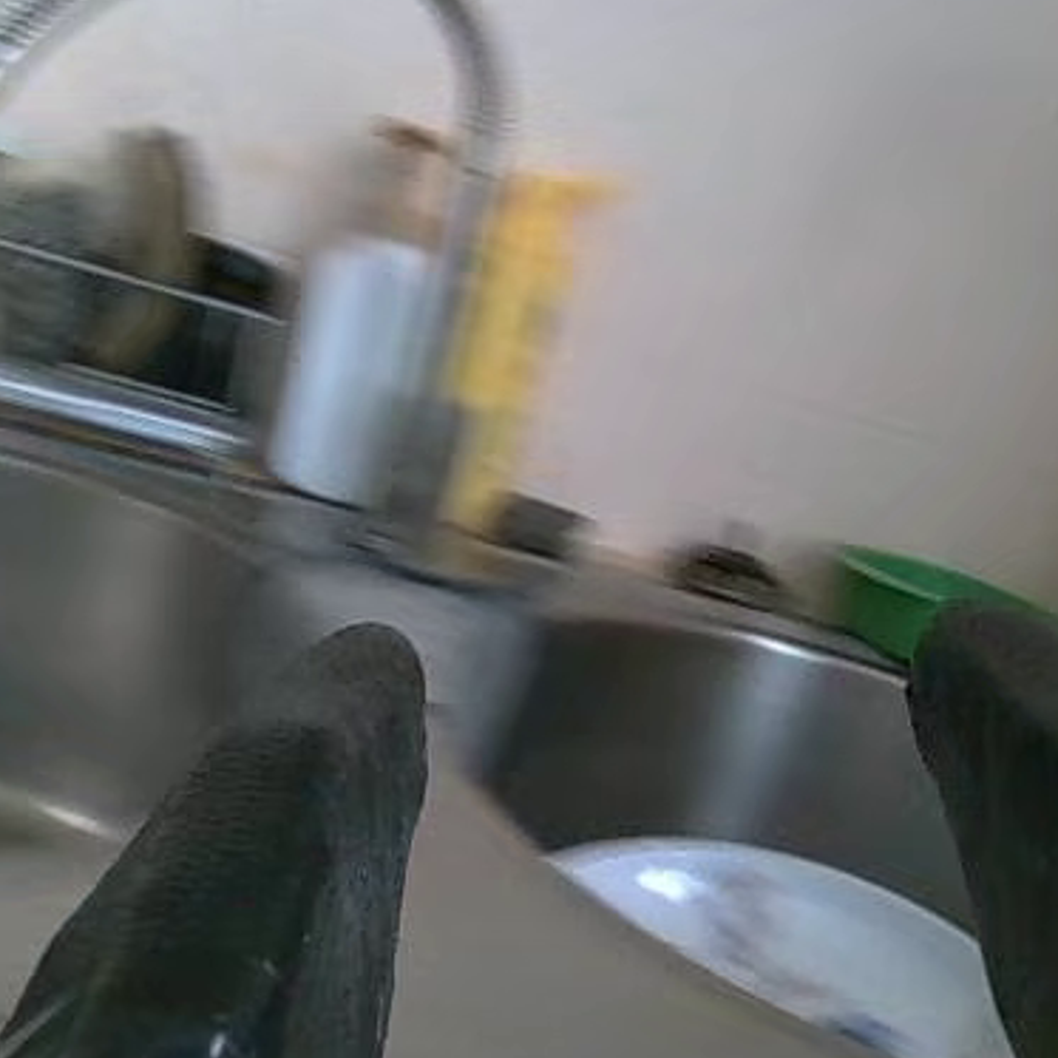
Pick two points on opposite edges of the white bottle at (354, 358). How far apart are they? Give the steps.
Physical span ≈ 19.4 cm
Endpoints: (324, 499), (404, 127)
Span in the image = √((404 − 324)² + (499 − 127)²) = 381 px
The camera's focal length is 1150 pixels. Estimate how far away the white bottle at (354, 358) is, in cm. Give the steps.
Distance from the camera = focal length × physical span / span in the image = 1150 × 19.4 / 381 = 58.6 cm
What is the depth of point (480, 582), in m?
0.54
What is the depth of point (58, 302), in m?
0.56
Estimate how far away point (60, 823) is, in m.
0.55
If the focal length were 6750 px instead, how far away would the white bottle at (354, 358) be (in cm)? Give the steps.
Distance from the camera = focal length × physical span / span in the image = 6750 × 19.4 / 381 = 343.7 cm
